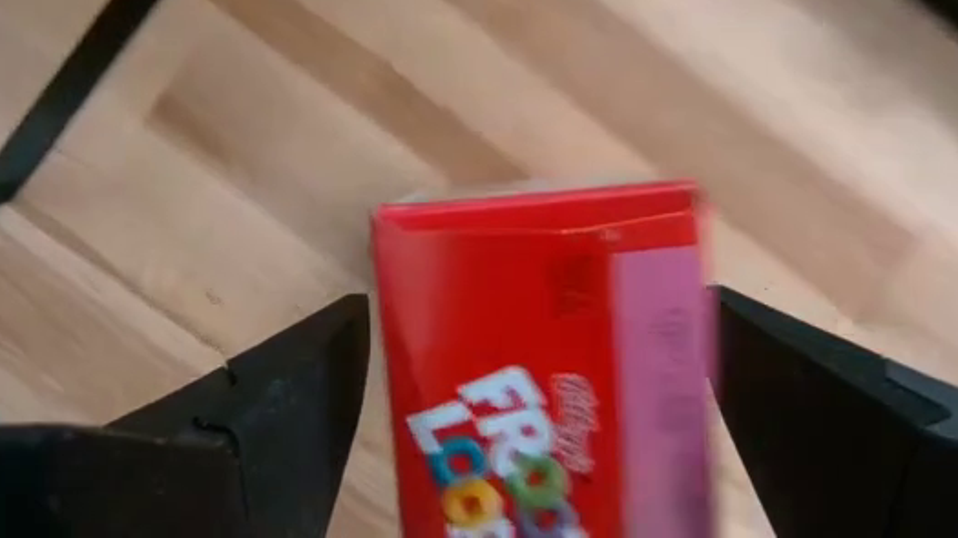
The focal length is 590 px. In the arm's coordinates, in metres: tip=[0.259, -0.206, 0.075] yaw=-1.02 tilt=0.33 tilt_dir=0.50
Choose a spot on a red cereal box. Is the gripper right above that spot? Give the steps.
Red cereal box: pixel (548, 312)
Where the gripper would land: (539, 311)
Gap right in the image ≈ -0.003 m
Gap up in the image ≈ 0.007 m
Image right, in the arm's axes = (cos(yaw), sin(yaw)) = (cos(-1.02), sin(-1.02)) = (0.523, -0.852)
Image up, in the arm's axes = (-sin(yaw), cos(yaw)) = (0.852, 0.523)
Move = gap right * image right + gap up * image up = -0.003 * (0.523, -0.852) + 0.007 * (0.852, 0.523) = (0.004, 0.006) m
Target = tip + move = (0.259, -0.206) + (0.004, 0.006) = (0.263, -0.200) m
Distance to move = sqrt(0.004^2 + 0.006^2) = 0.007 m
Lined up (within 0.02 m)? 0.007 < 0.02, so yes
